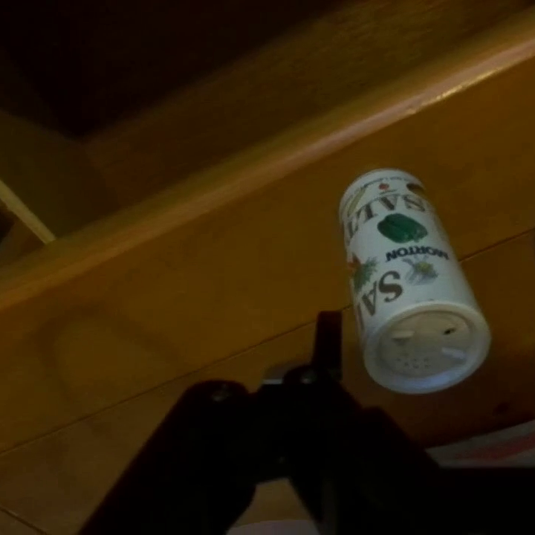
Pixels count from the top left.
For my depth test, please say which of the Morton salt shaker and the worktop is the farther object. the worktop
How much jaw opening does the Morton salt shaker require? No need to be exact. 4 centimetres
